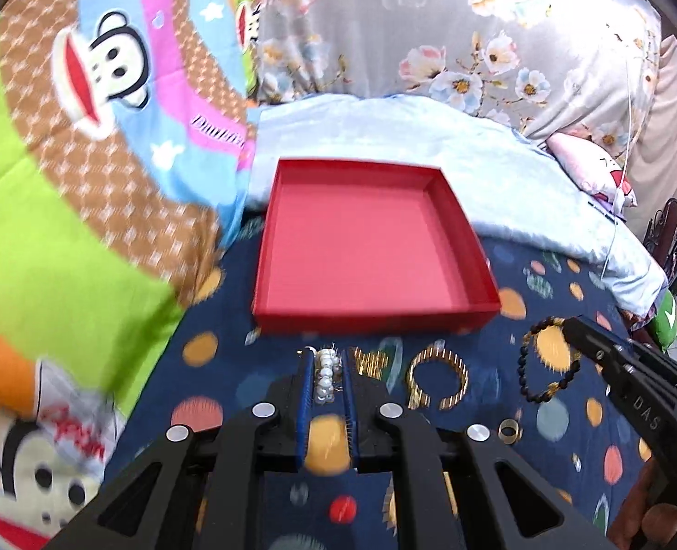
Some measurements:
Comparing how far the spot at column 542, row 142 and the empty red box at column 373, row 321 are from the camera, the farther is the spot at column 542, row 142.
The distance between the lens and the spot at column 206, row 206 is 0.332 meters.
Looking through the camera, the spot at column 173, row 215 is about 0.316 meters away.
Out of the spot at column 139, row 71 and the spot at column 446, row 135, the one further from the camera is the spot at column 446, row 135.
